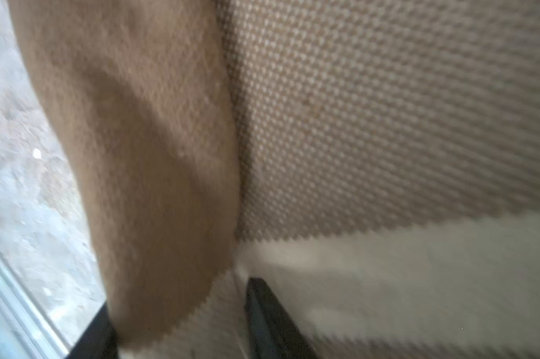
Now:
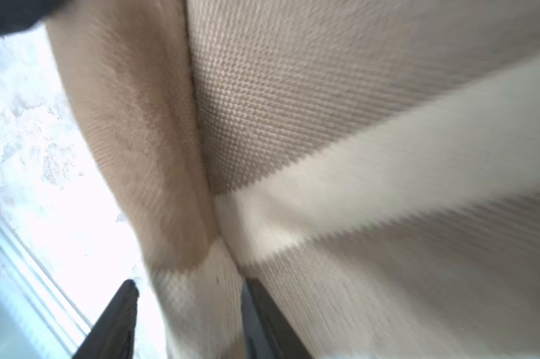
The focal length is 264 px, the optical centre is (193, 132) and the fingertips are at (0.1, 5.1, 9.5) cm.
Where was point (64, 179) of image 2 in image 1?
[67, 203]
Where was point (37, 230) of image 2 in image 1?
[31, 260]
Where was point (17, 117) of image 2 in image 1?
[9, 120]
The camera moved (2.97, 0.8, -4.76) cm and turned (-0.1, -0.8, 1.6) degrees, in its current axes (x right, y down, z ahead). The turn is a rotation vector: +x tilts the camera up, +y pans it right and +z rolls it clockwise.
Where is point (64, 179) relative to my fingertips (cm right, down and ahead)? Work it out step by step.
Match in image 1: (67, 203)
Lens distortion: small
Without the rotation = (67, 203) rotated by (0.1, 0.8, -1.6) degrees = (74, 205)
Parallax in y = 205 - 179 = 26 px
Pixels from centre = 205 - 132 = 73 px
Depth = (focal length * move down - pixels from centre * move ahead) / parallax = (264 * 0.8 - 73 * (-4.76)) / 26 = (211.2 - (-347.48)) / 26 = 558.68 / 26 = 21.5 cm
Right of the camera: about -10.6 cm
Down from the camera: about 3.6 cm
From the fingertips = (right, down, depth) - fingertips = (-10.6, 3.6, 21.5) - (0.1, 5.1, 9.5) = (-10.7, -1.5, 12.0) cm
Is that point where the fingertips would close? no
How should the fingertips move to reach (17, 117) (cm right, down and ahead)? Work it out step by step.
Match in image 1: (9, 120)
Lens distortion: small
Without the rotation = (9, 120) rotated by (0.1, 0.8, -1.6) degrees = (14, 125)
Parallax in y = 125 - 117 = 8 px, too small to triangulate
Depth: about 23.5 cm
Right of the camera = (x - centre x) * depth / focal length = (17 - 193) * 23.5 / 264 = -15.7 cm
Down from the camera = (y - centre y) * depth / focal length = (117 - 132) * 23.5 / 264 = -1.3 cm
From the fingertips = (right, down, depth) - fingertips = (-15.7, -1.3, 23.5) - (0.1, 5.1, 9.5) = (-15.8, -6.4, 14.0) cm
Is that point where the fingertips would close? no
